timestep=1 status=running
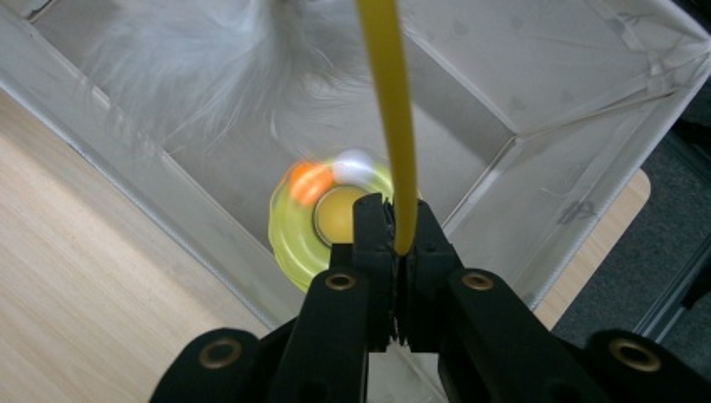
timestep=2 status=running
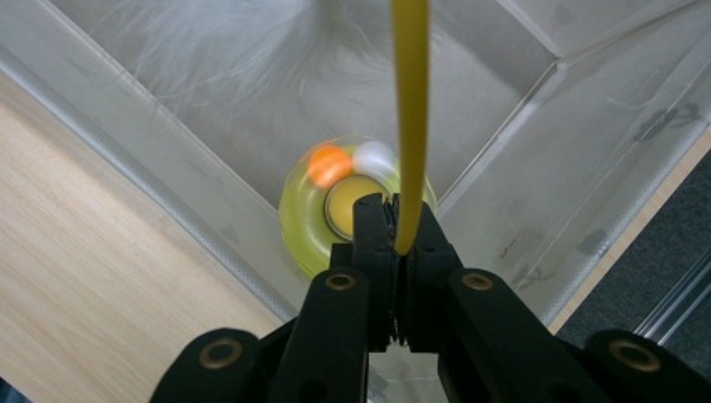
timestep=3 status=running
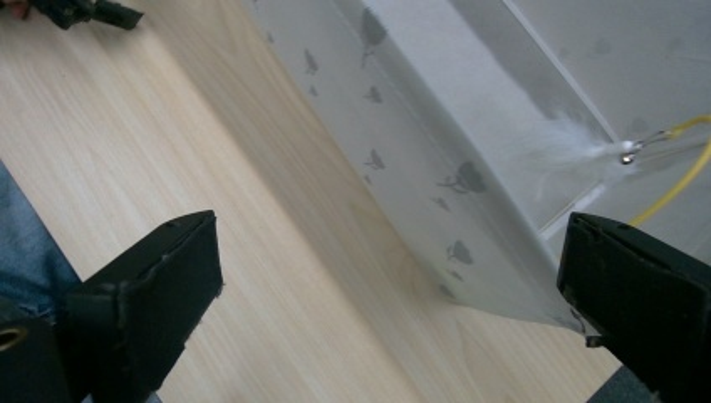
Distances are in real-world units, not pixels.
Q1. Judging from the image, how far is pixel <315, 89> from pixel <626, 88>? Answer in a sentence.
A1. In the real scene, pixel <315, 89> and pixel <626, 88> are separated by 323 millimeters, point to point.

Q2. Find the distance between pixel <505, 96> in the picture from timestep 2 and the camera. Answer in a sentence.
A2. From the lens, pixel <505, 96> in the picture from timestep 2 is about 322 millimeters away.

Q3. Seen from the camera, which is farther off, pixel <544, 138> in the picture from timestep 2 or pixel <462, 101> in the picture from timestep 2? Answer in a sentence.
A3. Of pixel <544, 138> in the picture from timestep 2 and pixel <462, 101> in the picture from timestep 2, the more distant from the viewpoint is pixel <462, 101> in the picture from timestep 2.

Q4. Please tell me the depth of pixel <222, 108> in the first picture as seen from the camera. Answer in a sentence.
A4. Judging by eye, pixel <222, 108> in the first picture is 371 millimeters from the camera.

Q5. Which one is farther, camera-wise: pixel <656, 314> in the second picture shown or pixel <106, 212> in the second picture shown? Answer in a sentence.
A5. When pixel <656, 314> in the second picture shown and pixel <106, 212> in the second picture shown are compared by camera distance, the farther is pixel <656, 314> in the second picture shown.

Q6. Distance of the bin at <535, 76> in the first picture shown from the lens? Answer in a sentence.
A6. The camera is separated from the bin at <535, 76> in the first picture shown by 318 millimeters.

